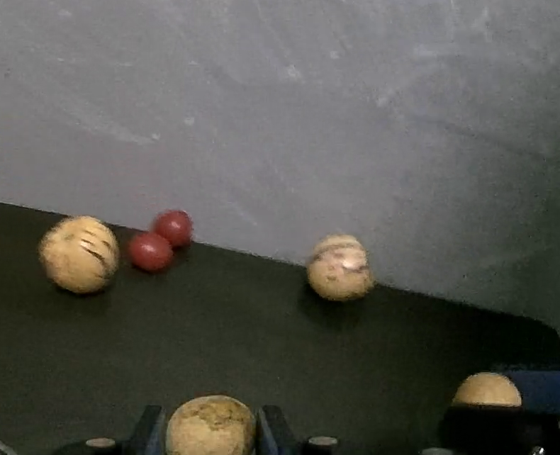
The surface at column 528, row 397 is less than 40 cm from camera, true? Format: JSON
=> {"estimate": true}
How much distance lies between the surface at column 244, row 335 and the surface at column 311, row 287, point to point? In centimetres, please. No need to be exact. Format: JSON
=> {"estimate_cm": 7}
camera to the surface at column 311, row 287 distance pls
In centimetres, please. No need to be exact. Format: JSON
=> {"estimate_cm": 39}
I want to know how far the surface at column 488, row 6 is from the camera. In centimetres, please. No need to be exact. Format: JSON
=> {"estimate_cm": 31}
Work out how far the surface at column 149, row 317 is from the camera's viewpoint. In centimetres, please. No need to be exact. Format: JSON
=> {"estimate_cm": 35}
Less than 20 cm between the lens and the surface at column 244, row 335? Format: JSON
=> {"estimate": false}
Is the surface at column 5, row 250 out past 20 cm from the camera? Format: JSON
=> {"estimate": true}
